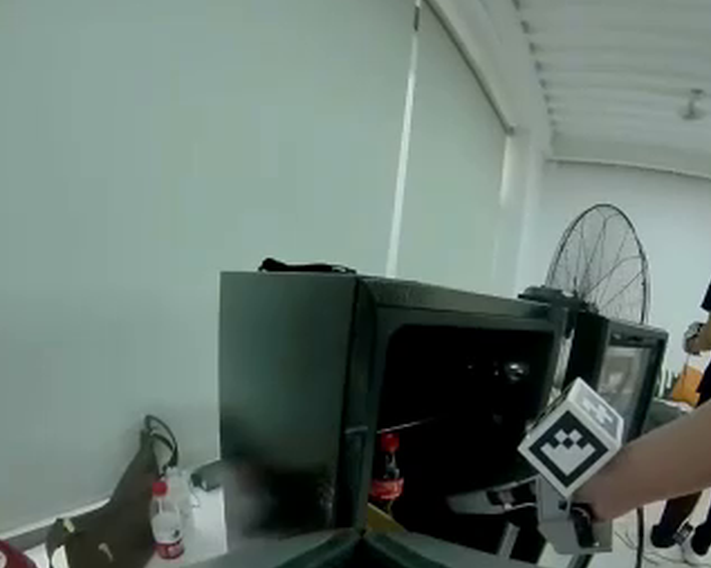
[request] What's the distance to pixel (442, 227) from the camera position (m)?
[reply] ~2.02 metres
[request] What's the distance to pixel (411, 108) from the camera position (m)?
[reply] ~1.63 metres
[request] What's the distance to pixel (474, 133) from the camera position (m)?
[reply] ~2.34 metres
